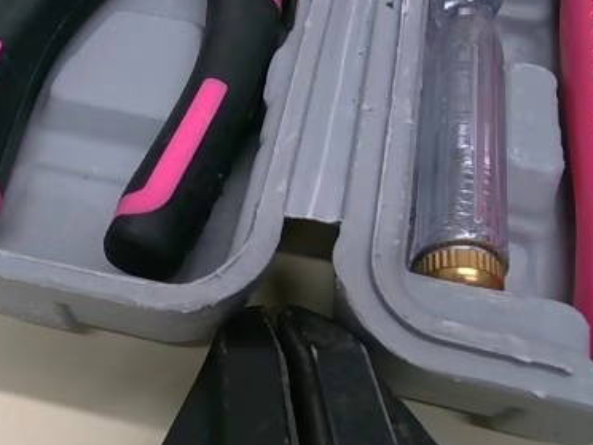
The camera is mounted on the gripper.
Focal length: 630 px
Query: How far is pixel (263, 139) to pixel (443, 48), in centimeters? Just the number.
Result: 4.1
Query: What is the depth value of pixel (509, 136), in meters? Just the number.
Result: 0.114
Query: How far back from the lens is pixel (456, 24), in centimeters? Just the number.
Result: 12.2
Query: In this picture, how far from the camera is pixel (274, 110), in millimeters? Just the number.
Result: 102
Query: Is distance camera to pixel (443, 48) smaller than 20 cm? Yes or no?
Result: yes
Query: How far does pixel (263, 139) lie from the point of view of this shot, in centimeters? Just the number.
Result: 9.9
